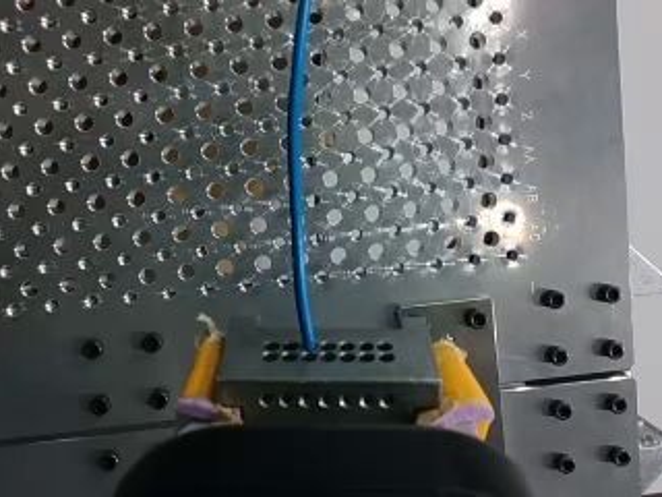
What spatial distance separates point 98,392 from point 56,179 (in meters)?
0.112

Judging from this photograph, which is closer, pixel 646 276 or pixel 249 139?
pixel 249 139

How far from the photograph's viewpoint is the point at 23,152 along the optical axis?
316mm

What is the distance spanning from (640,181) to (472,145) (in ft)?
0.319

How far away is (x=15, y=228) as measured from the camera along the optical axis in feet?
1.033

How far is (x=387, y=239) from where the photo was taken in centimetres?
32.5

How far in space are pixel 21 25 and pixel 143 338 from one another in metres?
0.165

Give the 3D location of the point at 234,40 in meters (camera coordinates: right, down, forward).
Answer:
(-0.048, -0.103, 0.313)

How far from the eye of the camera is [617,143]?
326 millimetres

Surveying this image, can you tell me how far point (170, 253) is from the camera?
12.59 inches

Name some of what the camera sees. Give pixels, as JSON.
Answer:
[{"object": "connector", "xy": [325, 375]}]

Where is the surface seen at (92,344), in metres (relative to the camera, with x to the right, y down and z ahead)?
(-0.124, 0.050, 0.320)

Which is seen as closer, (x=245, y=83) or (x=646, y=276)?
(x=245, y=83)

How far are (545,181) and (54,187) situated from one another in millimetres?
250

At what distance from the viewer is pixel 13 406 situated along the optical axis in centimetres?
32.2

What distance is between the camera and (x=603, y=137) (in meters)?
0.325

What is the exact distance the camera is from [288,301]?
324mm
